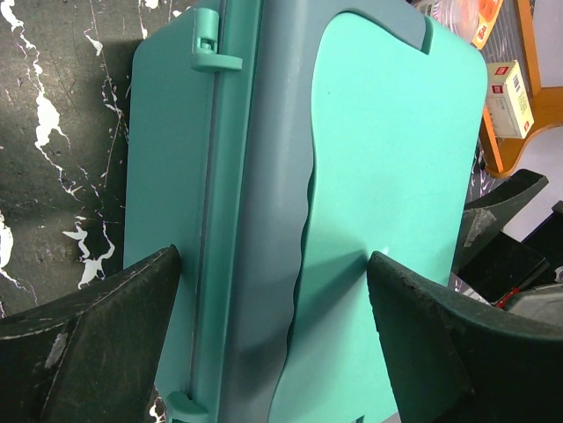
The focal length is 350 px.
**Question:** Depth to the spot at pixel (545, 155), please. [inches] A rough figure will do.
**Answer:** 25 in.

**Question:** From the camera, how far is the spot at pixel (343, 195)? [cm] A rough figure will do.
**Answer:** 13 cm.

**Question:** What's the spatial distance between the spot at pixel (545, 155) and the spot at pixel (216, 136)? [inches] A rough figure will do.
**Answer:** 29 in.

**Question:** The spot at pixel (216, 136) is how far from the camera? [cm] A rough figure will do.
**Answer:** 11 cm.

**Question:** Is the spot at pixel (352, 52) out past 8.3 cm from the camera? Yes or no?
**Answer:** Yes.

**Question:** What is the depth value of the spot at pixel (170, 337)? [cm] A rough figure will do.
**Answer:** 15 cm.

